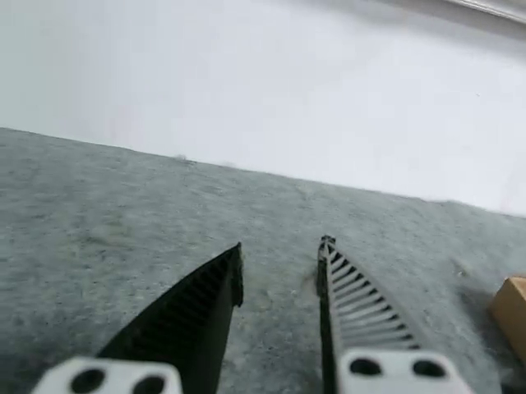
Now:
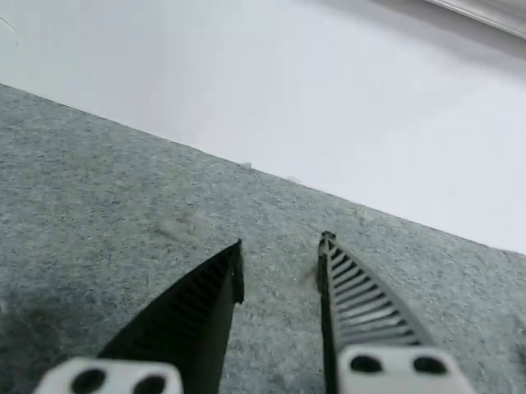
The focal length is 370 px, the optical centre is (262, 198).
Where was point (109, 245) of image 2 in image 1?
[35, 262]
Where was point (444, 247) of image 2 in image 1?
[384, 208]
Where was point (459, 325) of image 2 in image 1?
[403, 278]
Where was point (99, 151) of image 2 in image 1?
[16, 165]
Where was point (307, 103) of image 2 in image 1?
[231, 86]
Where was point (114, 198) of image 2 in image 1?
[37, 212]
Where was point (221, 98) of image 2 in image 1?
[141, 91]
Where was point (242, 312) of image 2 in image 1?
hidden
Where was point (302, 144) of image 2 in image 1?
[234, 128]
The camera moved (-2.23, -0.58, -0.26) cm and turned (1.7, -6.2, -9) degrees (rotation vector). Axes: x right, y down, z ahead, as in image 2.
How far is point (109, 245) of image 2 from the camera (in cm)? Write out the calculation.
In image 1: (35, 262)
Lens distortion: small
Corrected for the turn = (35, 262) rotated by (-1.7, 6.2, 9) degrees = (79, 238)
Parallax in x = 79 - 109 = -30 px
Pixels from centre = 79 - 262 = -183 px
Depth = (focal length · move right - pixels from centre · move ahead) / parallax = (370 · (-2.23) - (-183) · (-0.26)) / (-30) = (-825.1 - 47.58) / (-30) = -872.68 / (-30) = 29.1 cm
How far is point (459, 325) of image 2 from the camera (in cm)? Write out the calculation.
In image 1: (403, 278)
Lens distortion: small
Corrected for the turn = (403, 278) rotated by (-1.7, 6.2, 9) degrees = (436, 319)
Parallax in x = 436 - 459 = -23 px
Pixels from centre = 436 - 262 = 174 px
Depth = (focal length · move right - pixels from centre · move ahead) / parallax = (370 · (-2.23) - 174 · (-0.26)) / (-23) = (-825.1 - (-45.24)) / (-23) = -779.86 / (-23) = 33.9 cm
